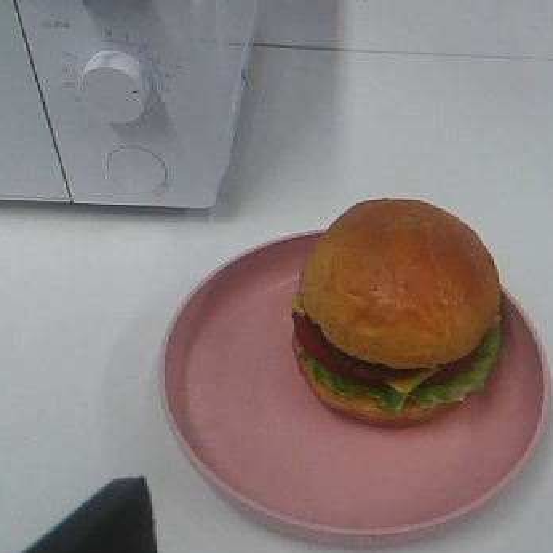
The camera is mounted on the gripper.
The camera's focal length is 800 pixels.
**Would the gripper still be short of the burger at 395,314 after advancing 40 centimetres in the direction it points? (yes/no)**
No

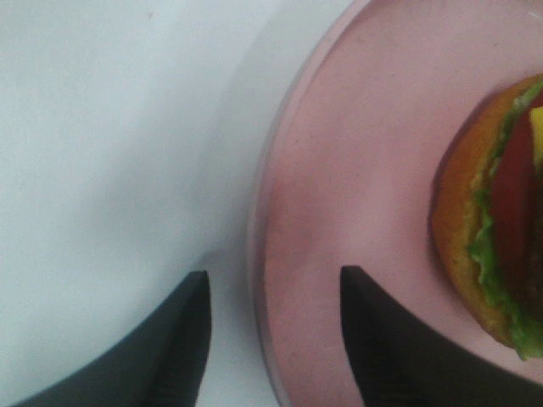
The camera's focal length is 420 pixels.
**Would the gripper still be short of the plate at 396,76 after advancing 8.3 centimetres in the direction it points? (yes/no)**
No

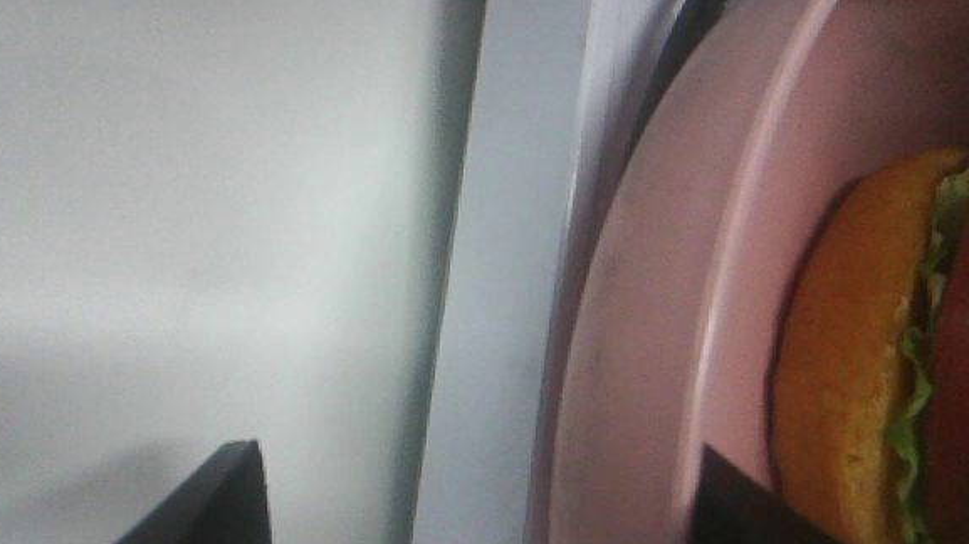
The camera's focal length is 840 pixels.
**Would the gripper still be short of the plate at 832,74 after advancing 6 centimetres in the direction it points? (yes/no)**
Yes

